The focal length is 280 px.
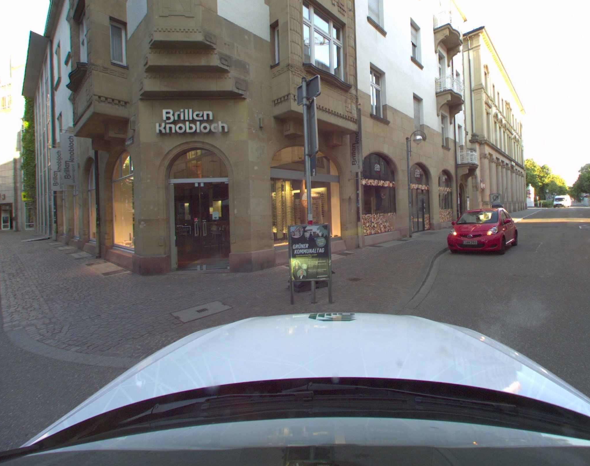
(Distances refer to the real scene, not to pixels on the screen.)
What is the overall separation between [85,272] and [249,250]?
173 inches

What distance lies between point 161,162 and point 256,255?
3.15 metres

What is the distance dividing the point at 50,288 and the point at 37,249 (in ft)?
34.2

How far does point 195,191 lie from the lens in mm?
24387

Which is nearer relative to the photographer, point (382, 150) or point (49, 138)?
point (382, 150)

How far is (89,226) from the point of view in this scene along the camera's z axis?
42.9 ft

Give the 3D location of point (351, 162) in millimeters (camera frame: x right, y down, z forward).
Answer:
(2020, -2440, 9602)

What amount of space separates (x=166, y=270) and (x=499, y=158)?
35.0 m

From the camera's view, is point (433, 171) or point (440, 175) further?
point (440, 175)

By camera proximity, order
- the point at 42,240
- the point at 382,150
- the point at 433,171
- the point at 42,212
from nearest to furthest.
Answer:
the point at 382,150, the point at 433,171, the point at 42,240, the point at 42,212

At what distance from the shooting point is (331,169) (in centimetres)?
997

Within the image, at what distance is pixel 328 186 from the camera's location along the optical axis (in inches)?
408

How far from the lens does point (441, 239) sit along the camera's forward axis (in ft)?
38.5

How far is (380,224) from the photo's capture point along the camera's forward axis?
11663 mm

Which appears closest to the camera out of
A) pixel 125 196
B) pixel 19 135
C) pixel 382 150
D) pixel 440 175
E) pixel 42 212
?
pixel 125 196

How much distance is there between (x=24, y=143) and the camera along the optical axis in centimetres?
2847

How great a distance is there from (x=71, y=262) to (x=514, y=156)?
4776 centimetres

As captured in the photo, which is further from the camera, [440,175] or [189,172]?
[440,175]

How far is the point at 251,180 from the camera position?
278 inches

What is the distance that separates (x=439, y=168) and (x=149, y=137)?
1506 centimetres

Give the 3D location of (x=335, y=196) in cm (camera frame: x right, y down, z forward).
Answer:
(149, -131, 996)

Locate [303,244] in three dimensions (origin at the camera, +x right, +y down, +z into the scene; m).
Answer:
(0.17, 0.18, 4.70)

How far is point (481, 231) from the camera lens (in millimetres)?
8081
